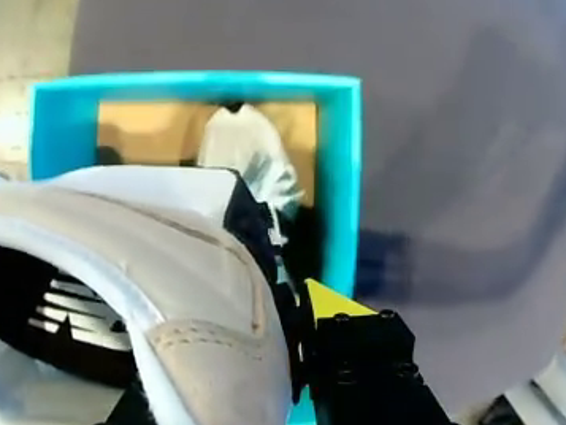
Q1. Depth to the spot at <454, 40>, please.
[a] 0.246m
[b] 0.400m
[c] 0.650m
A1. [b]

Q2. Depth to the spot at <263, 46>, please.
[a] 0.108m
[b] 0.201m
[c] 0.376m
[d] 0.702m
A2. [c]

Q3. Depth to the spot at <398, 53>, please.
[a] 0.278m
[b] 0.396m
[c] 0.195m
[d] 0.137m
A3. [b]

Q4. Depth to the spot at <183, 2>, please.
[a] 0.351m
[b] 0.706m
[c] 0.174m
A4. [a]

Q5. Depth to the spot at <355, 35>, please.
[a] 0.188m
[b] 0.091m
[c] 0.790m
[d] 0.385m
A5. [d]

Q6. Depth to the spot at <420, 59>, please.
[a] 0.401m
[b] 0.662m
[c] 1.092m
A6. [a]

